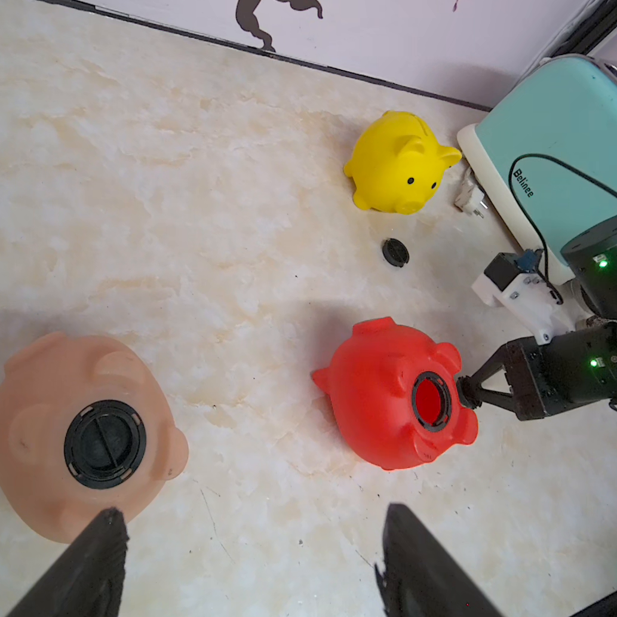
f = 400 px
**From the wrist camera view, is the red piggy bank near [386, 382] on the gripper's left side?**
no

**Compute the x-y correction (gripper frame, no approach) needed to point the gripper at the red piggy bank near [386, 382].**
right by 10.6 cm and down by 10.1 cm

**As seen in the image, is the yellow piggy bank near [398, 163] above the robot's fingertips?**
yes

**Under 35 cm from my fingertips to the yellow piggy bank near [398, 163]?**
no

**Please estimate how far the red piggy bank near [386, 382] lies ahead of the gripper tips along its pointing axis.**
around 18.7 cm

